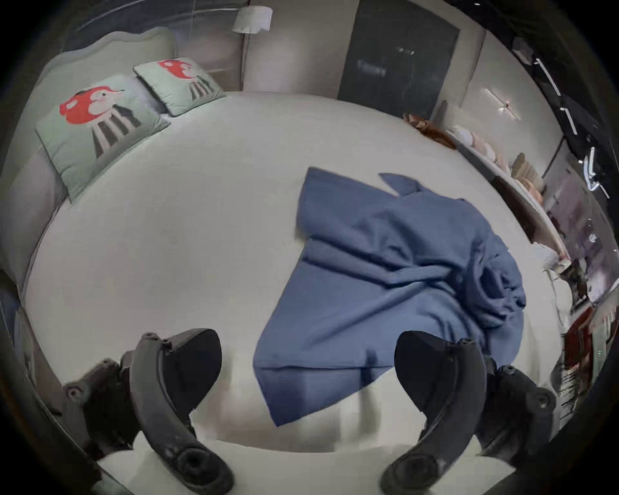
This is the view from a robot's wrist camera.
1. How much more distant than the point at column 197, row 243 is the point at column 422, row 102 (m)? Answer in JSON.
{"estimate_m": 1.655}
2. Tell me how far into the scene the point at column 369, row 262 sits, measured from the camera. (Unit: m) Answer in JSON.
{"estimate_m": 0.172}
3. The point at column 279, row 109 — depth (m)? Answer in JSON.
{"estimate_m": 0.544}
